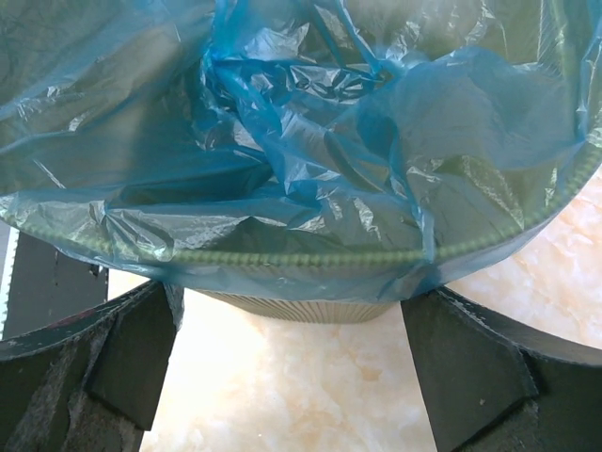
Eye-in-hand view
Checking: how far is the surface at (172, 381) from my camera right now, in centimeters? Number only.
38.1

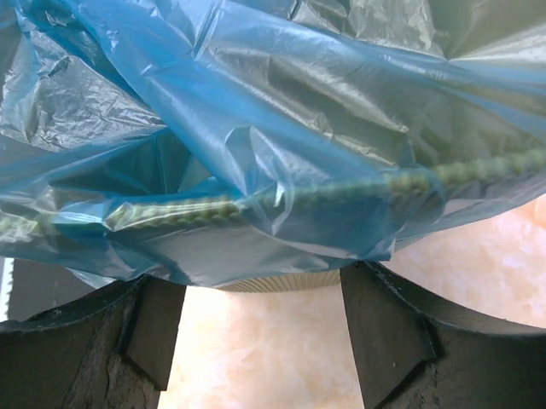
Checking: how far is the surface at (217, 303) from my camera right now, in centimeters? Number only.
34.5

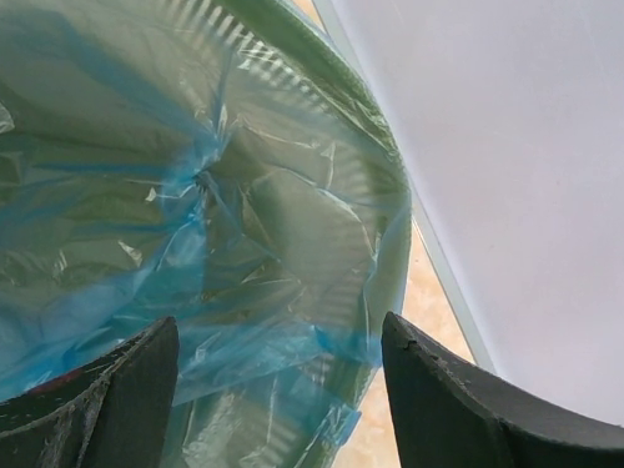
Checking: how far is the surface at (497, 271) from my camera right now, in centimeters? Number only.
58.4

